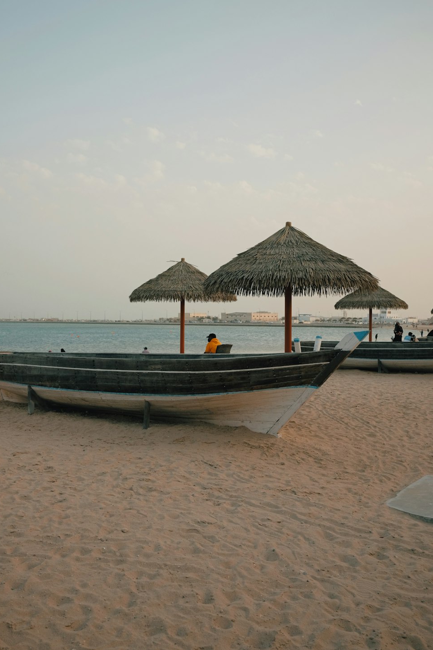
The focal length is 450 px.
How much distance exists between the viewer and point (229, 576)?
2.92 metres

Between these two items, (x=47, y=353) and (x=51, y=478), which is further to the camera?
(x=47, y=353)

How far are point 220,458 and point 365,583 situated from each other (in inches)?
101

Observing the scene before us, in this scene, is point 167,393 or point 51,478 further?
point 167,393

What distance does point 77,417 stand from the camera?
706 cm

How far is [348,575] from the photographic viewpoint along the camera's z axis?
2981 mm

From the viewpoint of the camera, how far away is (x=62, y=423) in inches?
268

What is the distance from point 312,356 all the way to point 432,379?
7758 mm

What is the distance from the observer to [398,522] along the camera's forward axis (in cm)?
374

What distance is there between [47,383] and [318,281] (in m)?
5.26

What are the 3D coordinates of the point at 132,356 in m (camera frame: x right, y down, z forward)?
(-1.69, 0.64, 9.11)

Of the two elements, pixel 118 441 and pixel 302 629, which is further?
pixel 118 441

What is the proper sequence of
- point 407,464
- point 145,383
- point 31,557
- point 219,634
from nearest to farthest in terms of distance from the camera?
point 219,634 → point 31,557 → point 407,464 → point 145,383

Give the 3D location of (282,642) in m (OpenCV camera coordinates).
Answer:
(0.34, 1.65, 2.36)

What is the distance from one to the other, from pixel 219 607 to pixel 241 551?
640mm

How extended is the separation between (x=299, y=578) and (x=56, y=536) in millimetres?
1779

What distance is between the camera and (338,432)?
22.2ft

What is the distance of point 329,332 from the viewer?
77410 mm

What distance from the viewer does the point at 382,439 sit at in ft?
20.9

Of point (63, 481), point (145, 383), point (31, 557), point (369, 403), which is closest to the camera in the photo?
point (31, 557)

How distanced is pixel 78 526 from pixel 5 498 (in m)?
0.98

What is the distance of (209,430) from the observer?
6193 mm

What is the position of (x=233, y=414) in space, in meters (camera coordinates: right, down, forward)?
(0.23, 1.23, 6.19)
